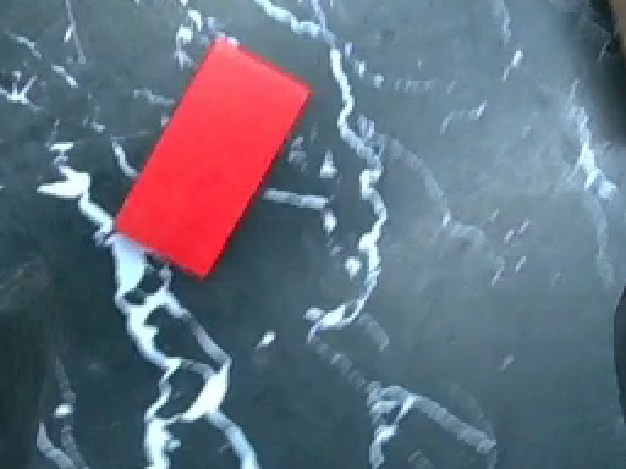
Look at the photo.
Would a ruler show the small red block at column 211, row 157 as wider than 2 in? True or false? False
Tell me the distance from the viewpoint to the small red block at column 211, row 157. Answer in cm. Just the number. 25.1
